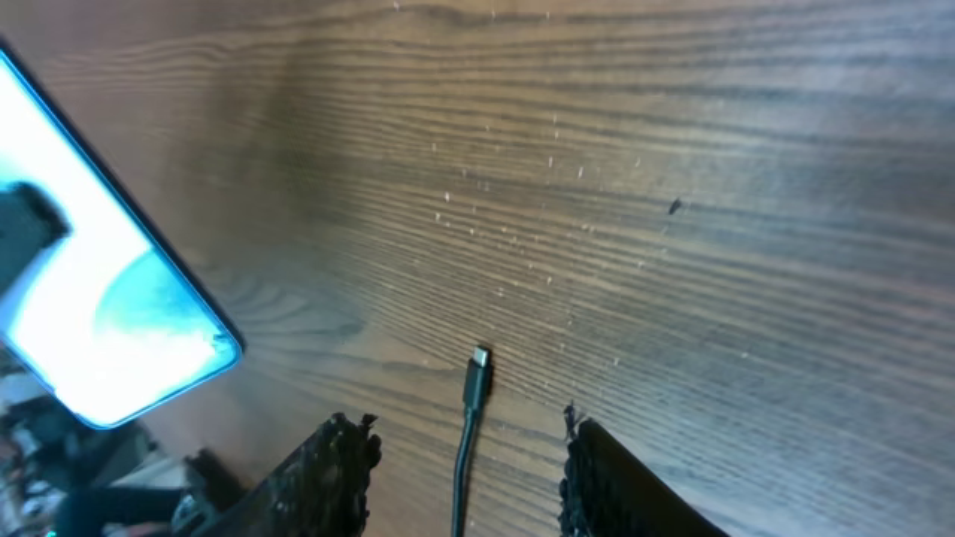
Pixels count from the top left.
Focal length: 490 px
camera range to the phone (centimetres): 19.0
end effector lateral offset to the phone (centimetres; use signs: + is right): -14.2
